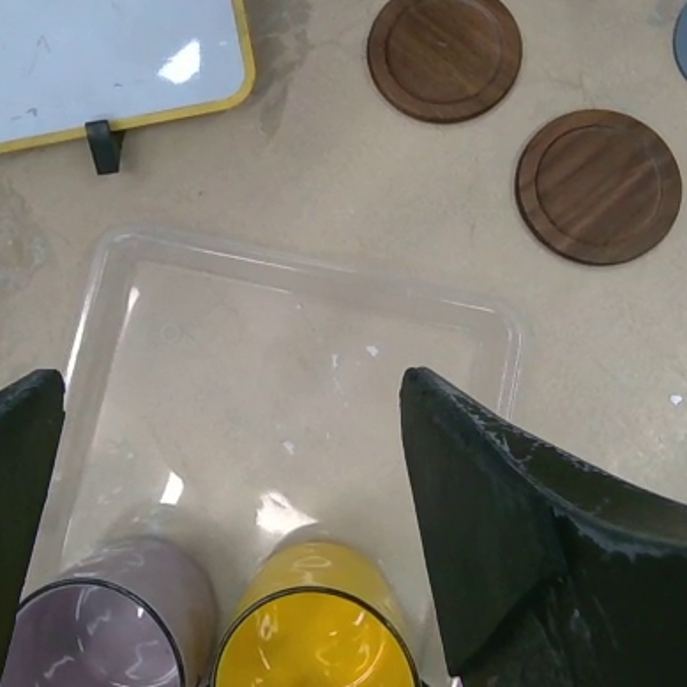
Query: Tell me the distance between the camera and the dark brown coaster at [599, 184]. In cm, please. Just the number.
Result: 38.4
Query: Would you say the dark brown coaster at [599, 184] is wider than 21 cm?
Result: Nope.
